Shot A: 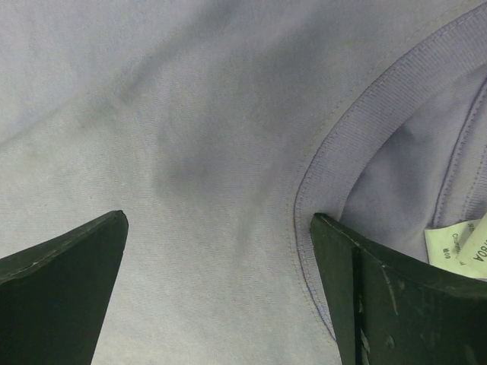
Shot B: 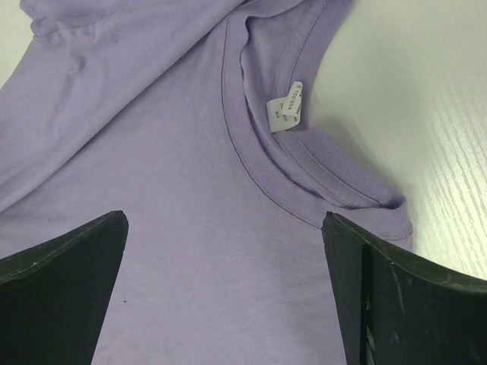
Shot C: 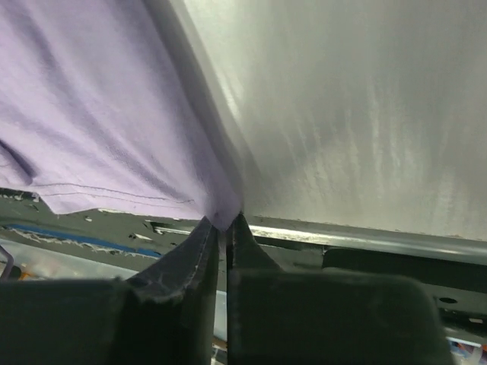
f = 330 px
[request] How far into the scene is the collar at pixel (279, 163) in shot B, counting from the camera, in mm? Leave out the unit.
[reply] 240
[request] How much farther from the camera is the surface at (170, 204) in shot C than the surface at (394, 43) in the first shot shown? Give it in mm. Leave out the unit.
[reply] 23
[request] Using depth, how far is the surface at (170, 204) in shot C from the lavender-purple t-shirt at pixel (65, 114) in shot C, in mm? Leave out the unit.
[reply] 56
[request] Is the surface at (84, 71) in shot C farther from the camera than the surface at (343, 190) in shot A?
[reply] No
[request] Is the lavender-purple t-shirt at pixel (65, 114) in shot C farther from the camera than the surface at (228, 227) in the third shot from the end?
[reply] No
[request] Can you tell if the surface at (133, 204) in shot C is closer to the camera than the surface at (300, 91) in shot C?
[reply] No
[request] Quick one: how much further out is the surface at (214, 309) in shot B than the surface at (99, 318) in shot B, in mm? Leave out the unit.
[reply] 164
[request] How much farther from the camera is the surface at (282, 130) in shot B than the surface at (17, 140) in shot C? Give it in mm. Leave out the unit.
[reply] 98
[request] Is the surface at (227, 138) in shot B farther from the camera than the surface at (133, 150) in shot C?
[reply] Yes
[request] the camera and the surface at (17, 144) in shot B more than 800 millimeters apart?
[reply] No
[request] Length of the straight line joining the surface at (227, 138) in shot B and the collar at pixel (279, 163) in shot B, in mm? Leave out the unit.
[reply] 47
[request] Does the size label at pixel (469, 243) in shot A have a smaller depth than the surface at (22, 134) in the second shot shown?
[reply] Yes
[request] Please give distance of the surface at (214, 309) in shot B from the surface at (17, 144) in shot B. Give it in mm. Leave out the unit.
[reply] 306
